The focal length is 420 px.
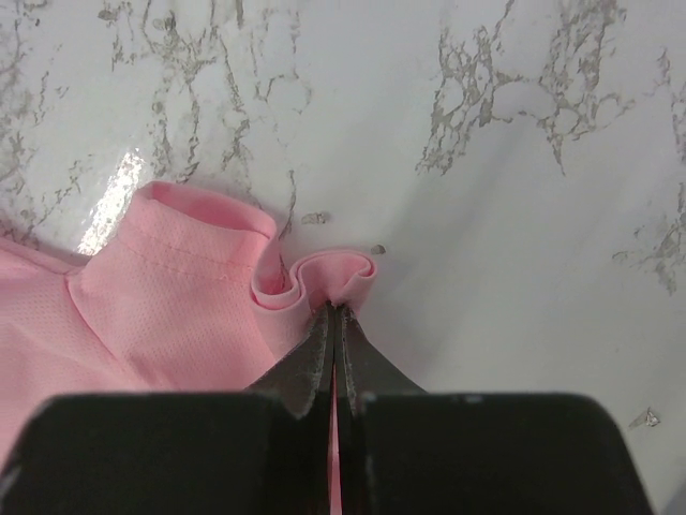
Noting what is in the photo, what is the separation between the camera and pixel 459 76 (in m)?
0.15

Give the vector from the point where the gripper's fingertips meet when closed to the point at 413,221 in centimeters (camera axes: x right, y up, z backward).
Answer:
(2.9, 3.4, -0.7)

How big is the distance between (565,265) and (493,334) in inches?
1.54

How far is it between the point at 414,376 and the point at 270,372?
9.5 centimetres

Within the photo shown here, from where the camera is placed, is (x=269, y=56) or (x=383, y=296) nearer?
(x=269, y=56)

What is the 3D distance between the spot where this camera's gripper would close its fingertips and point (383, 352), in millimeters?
30

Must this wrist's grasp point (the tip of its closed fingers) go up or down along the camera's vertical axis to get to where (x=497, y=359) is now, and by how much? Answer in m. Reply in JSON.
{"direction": "down", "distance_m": 0.021}

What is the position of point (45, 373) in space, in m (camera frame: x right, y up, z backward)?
(-0.107, -0.042, -0.150)

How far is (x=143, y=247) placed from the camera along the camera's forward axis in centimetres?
13.8

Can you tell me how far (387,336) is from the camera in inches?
6.46

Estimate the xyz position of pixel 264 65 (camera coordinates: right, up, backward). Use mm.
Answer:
(-26, 65, -140)

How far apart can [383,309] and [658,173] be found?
0.12 metres

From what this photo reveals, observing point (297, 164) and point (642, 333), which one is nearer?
point (297, 164)

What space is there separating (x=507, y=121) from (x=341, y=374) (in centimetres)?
11.4

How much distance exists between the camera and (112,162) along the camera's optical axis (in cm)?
14.2

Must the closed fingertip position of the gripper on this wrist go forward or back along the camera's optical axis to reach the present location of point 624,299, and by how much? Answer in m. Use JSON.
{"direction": "forward", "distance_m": 0.021}

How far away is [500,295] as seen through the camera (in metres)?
0.17

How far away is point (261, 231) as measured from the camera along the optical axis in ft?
0.48

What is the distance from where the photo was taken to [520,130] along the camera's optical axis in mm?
152

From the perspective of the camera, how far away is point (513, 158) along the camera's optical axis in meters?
0.15

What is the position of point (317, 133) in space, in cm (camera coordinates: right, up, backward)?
(-0.8, 4.3, -14.6)

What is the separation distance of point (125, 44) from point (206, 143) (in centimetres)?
3.9

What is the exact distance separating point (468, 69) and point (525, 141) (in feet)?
0.11

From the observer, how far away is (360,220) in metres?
0.15
